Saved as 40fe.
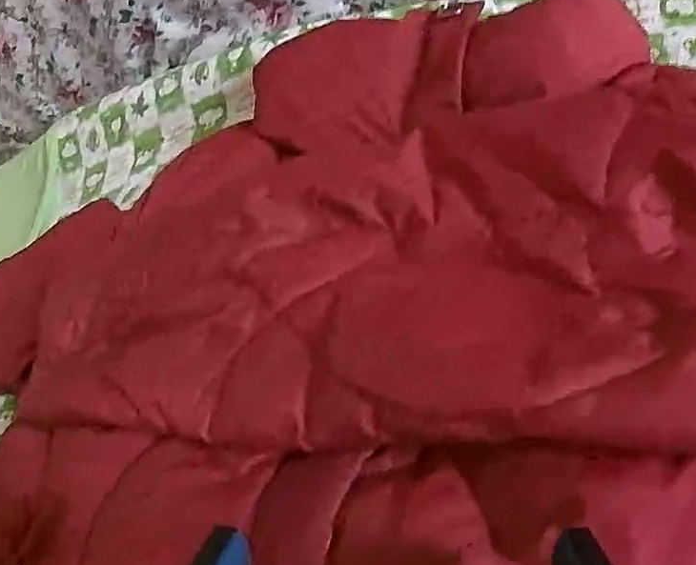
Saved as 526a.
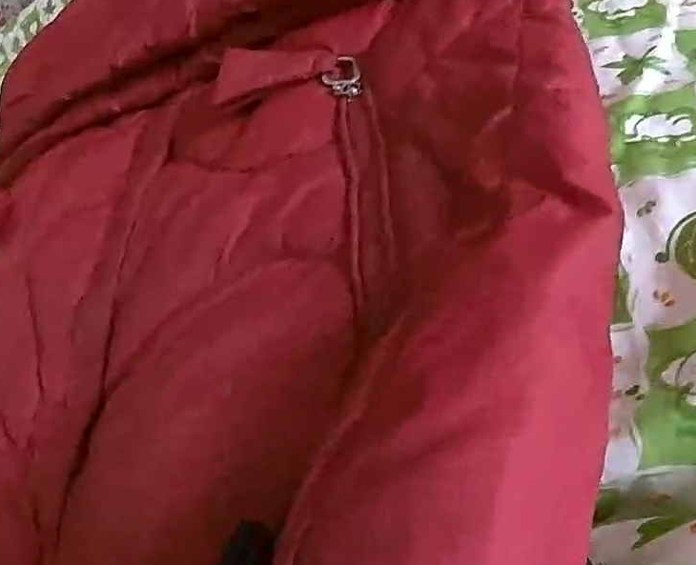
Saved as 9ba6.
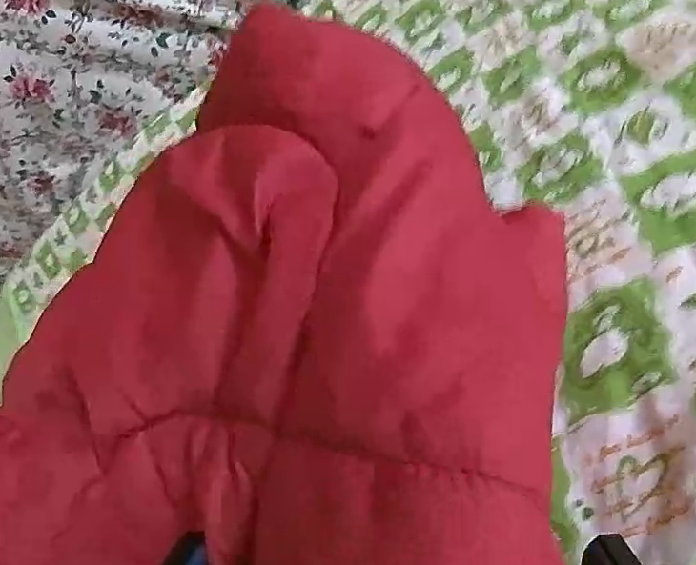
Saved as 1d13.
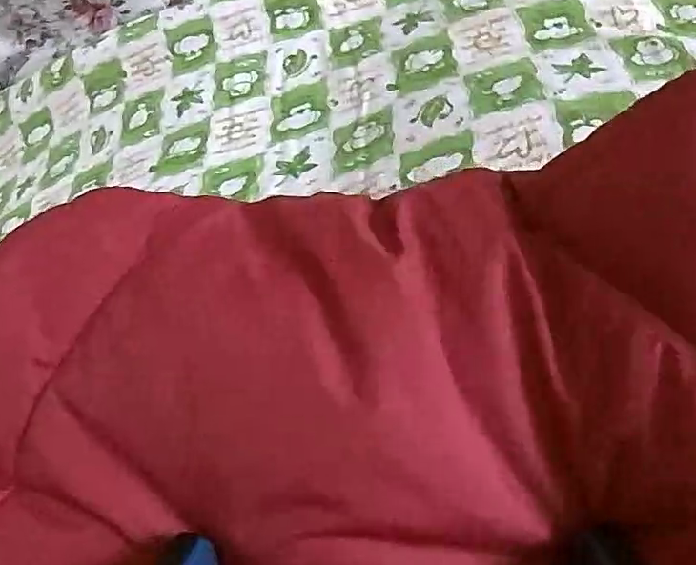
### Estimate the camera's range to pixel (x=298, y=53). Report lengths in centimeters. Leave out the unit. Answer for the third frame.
16.5

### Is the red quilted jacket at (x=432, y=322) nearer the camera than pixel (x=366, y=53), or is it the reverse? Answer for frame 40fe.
red quilted jacket at (x=432, y=322)

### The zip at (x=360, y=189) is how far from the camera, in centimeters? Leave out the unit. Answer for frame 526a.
19.2

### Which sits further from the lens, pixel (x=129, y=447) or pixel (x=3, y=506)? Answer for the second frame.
pixel (x=3, y=506)

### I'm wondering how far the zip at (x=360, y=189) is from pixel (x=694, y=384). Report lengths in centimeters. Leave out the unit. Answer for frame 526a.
11.8

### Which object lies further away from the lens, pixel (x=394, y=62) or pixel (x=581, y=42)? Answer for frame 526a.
pixel (x=394, y=62)

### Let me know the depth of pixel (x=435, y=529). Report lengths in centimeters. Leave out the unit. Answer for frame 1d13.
9.8

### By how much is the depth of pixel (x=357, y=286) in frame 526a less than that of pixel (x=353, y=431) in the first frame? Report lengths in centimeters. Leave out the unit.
2.8

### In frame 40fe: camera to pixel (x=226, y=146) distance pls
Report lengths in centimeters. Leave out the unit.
40.3

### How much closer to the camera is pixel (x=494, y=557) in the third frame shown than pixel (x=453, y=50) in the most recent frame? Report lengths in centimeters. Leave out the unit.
23.8

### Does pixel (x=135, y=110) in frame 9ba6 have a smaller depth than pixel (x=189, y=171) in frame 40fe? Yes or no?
No.

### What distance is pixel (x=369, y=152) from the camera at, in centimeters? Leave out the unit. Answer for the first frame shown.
28.6

